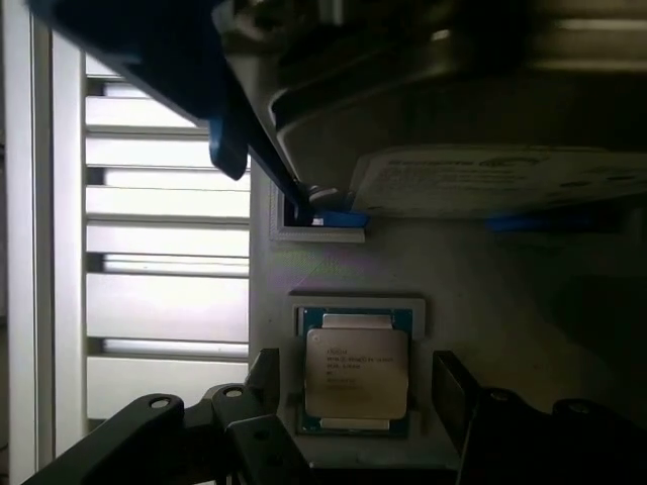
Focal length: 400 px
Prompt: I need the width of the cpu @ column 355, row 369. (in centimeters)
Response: 4.3

